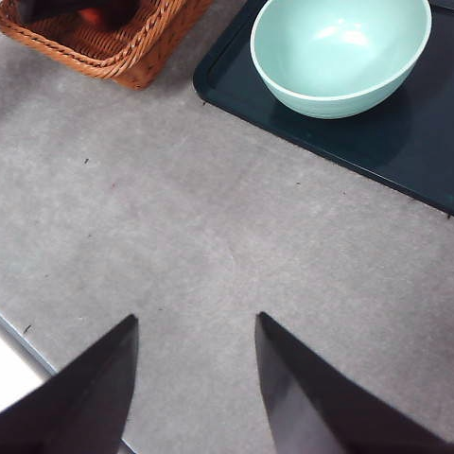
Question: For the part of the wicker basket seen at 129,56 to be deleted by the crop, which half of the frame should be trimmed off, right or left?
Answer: Left

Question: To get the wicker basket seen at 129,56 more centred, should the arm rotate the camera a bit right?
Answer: No

